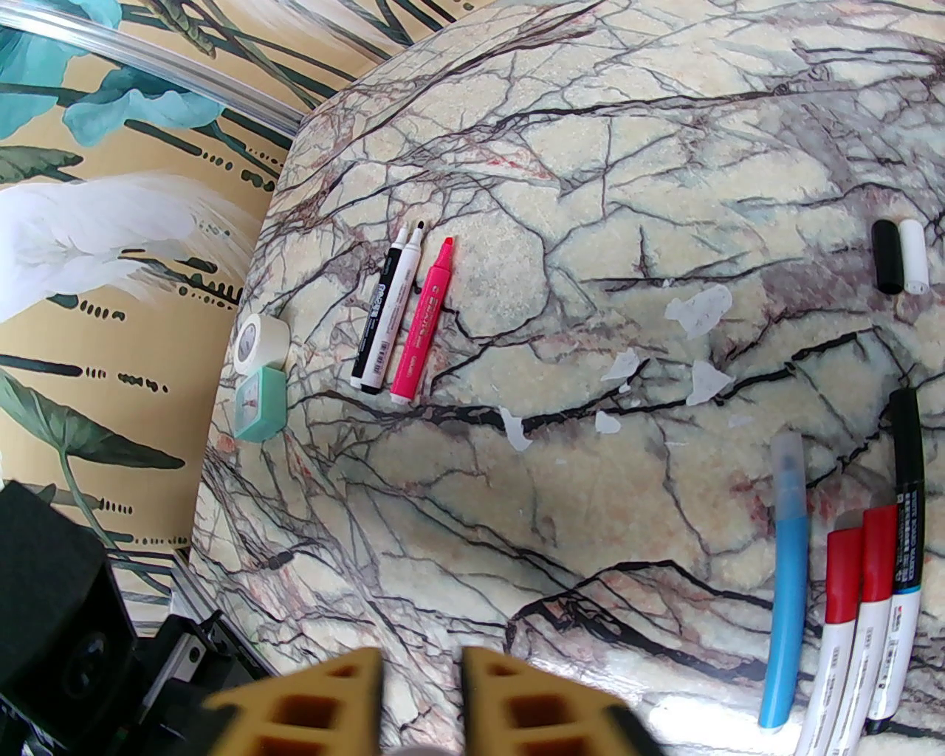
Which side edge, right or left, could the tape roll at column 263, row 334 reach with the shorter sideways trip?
Left
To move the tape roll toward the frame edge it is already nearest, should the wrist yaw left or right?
Right
